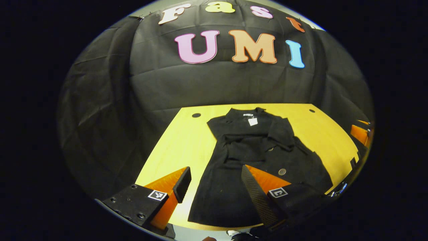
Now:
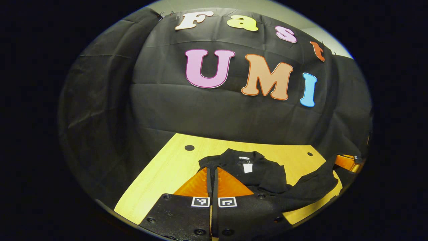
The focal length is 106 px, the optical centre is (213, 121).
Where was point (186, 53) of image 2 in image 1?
[175, 39]
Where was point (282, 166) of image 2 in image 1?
[286, 119]
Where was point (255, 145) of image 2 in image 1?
[257, 105]
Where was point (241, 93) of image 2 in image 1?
[233, 61]
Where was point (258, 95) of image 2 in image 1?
[249, 61]
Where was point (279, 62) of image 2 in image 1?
[261, 33]
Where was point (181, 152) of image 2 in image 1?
[189, 120]
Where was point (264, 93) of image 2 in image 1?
[254, 59]
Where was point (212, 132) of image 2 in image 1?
[215, 100]
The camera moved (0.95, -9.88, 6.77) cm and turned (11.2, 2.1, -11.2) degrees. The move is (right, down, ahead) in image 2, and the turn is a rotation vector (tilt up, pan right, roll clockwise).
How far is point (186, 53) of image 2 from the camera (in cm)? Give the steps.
Same point in image 1: (175, 39)
Lens distortion: too large to triangulate
Depth by eye ≈ 51.7 cm
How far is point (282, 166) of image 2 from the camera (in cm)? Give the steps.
Same point in image 1: (286, 119)
Lens distortion: too large to triangulate
Depth by eye ≈ 35.6 cm
